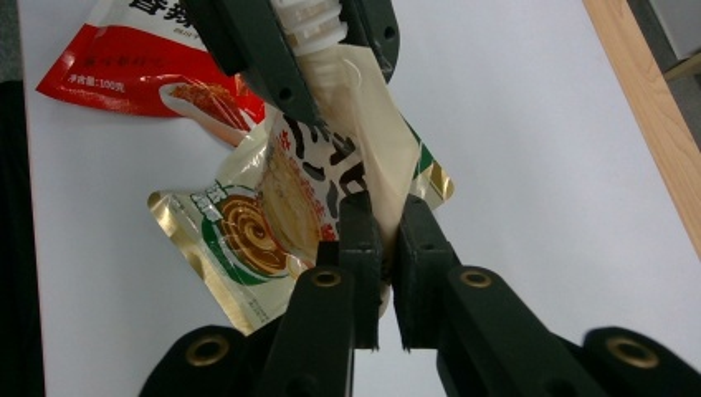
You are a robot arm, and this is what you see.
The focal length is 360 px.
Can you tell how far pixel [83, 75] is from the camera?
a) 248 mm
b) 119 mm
a) 248 mm
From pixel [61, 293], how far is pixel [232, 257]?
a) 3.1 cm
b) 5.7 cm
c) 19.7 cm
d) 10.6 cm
d) 10.6 cm
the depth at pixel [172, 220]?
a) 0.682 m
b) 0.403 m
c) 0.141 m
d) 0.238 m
d) 0.238 m
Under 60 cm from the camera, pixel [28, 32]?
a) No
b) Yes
b) Yes
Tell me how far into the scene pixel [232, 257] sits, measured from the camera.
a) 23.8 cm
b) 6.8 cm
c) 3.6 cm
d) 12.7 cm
a) 23.8 cm
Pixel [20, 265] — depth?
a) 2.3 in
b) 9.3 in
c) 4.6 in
b) 9.3 in
